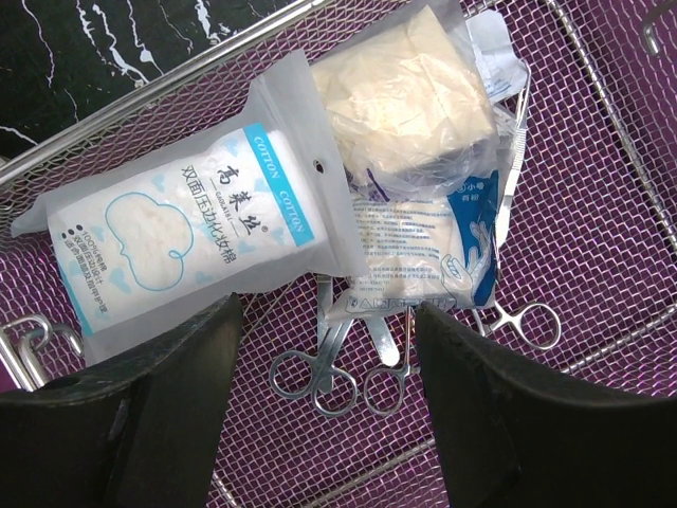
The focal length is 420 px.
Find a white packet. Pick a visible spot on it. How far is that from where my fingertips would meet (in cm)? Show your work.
Where the fingertips would meet: pixel (325, 309), depth ≈ 14.9 cm
White packet: pixel (226, 211), depth ≈ 19.3 cm
Ahead = object depth - fingertip depth = 19.3 - 14.9 = 4.4 cm
Right of the fingertips ≈ -4.7 cm
Down from the fingertips ≈ -4.0 cm
Straight-line distance = √(ahead² + right² + down²) = √(4.4² + (-4.7)² + (-4.0)²) = 7.6 cm
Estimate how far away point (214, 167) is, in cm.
19.0
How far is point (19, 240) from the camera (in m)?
0.21
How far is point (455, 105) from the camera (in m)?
0.20
